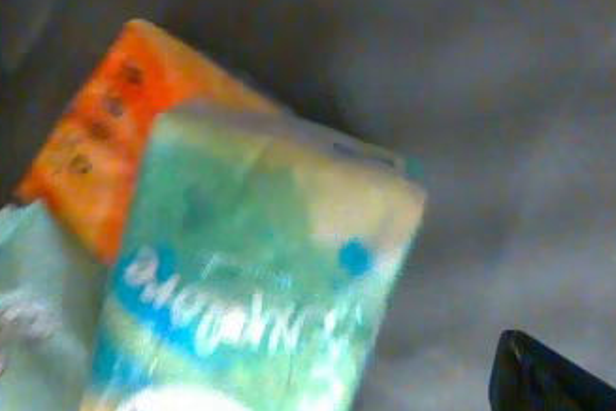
Pointing the fingers straight at the orange pack located at (153, 74) calls for a shift of 0.019 metres to the left and 0.029 metres up.
The distance separating the pale green toilet tissue pack located at (14, 293) from the fingertips is 0.067 metres.
Ignoring sideways offset, the orange pack located at (153, 74) is ahead of the fingertips along the gripper's pointing direction by 0.056 metres.
